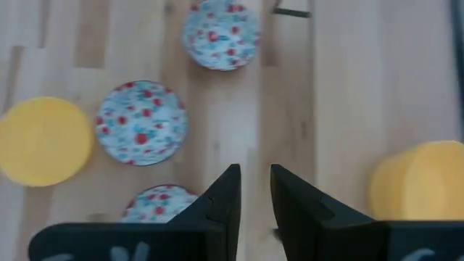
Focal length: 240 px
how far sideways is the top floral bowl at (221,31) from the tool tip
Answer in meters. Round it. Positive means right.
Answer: -0.03
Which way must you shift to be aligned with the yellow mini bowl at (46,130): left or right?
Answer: left
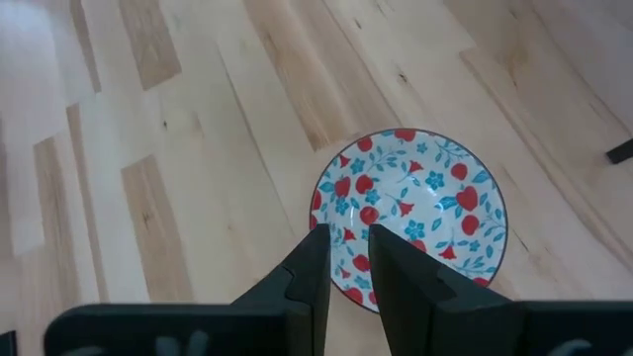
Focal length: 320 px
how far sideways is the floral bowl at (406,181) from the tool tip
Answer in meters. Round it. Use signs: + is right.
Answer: 0.06
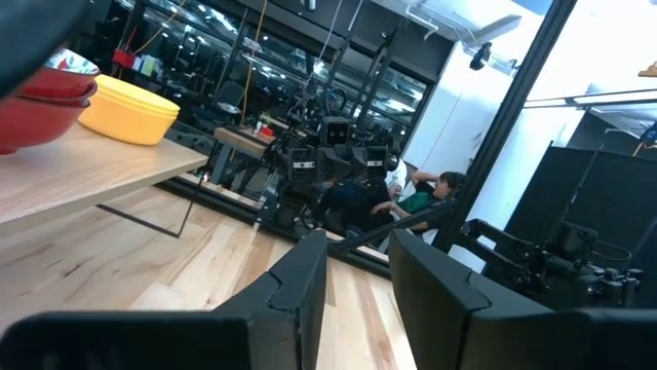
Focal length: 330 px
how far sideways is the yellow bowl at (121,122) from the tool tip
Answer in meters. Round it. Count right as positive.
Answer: -0.26
